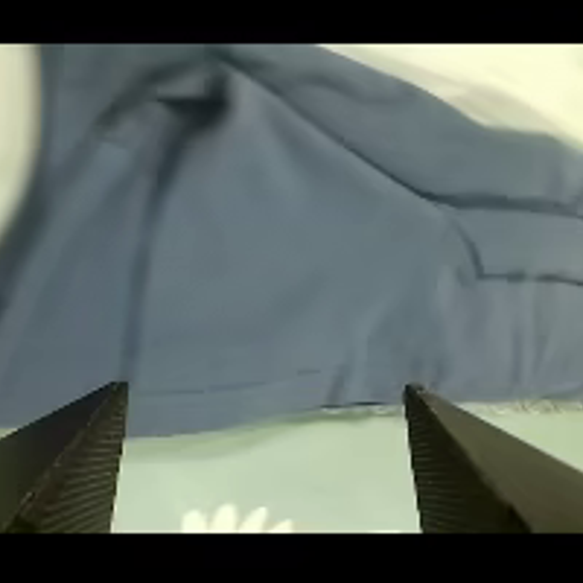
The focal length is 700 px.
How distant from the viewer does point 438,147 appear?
1.225ft

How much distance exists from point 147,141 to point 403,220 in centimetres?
14.9

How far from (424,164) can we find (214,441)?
18.0 cm

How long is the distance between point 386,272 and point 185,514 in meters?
0.164

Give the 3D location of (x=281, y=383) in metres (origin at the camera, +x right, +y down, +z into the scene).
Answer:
(-0.005, 0.048, 0.362)

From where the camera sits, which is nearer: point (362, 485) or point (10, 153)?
point (10, 153)

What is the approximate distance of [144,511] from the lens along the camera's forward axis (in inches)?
13.21

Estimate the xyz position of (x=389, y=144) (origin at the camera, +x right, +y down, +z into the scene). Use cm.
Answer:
(4.9, -7.4, 35.6)

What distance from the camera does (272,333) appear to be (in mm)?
351

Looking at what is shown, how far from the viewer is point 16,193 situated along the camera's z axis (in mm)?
271

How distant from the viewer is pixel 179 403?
1.092 feet

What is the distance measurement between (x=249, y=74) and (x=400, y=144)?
0.308 feet

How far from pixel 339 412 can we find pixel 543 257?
0.552ft

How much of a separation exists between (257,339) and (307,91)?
121 mm

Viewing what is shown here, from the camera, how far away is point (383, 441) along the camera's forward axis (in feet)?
1.349

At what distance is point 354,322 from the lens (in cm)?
37.7

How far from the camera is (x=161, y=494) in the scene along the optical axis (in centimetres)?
33.9

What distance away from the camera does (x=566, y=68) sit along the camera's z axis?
1.358 feet

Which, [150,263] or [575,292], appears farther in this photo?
[575,292]

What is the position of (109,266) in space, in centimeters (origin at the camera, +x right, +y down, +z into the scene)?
(-7.8, -1.1, 29.8)

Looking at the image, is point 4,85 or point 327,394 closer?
point 4,85
